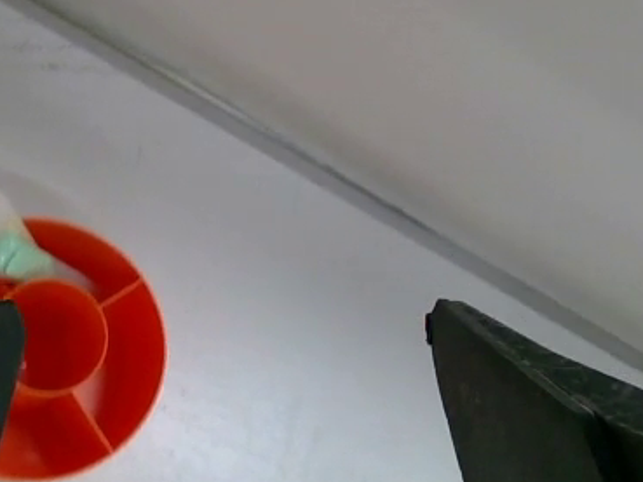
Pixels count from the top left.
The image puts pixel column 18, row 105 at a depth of 0.496 m.
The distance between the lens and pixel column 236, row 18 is 0.532 m.
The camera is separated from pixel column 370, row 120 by 0.603 m.
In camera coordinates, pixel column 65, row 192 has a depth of 0.496 m.
